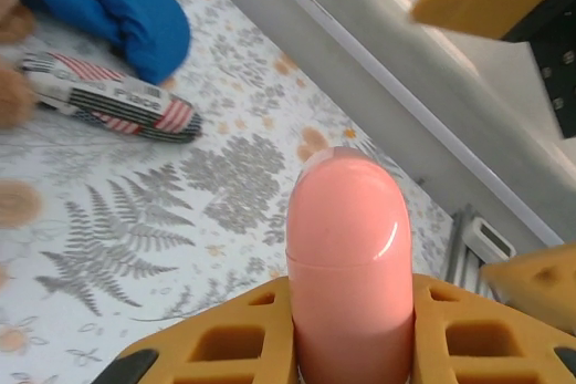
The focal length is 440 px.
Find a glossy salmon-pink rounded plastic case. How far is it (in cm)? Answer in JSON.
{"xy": [348, 232], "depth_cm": 6.4}
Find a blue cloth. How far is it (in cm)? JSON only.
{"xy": [118, 6], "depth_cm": 44.7}
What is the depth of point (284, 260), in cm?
43.9
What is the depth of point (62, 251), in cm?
31.3
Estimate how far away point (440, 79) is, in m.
0.766
